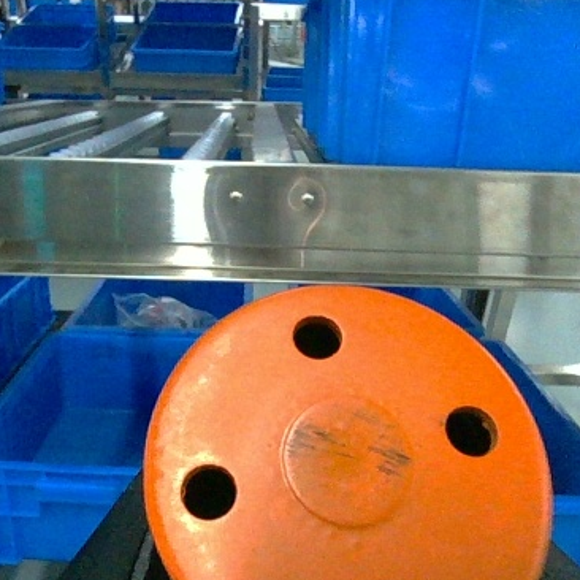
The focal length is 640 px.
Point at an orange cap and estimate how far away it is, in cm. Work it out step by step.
Pixel: (349, 479)
Edge pixels: (146, 489), (549, 489)
Size in the image = 549 - 146 = 403 px
Actual size: about 4.2 cm
Distance = focal length * actual size / size in the image = 640 * 4.2 / 403 = 6.7 cm
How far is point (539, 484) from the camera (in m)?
0.066
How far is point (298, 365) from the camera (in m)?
0.069
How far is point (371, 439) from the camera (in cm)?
6.7
